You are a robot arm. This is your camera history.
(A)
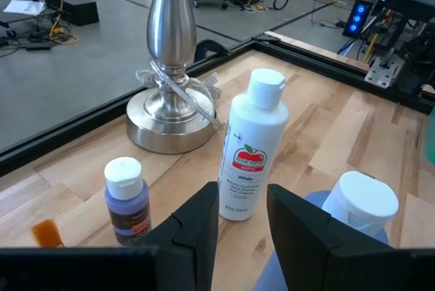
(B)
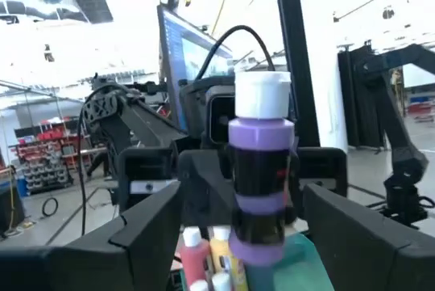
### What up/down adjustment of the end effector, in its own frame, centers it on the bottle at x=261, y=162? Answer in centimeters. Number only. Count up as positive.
+0.8

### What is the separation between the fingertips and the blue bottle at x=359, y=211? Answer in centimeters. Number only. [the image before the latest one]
5.2

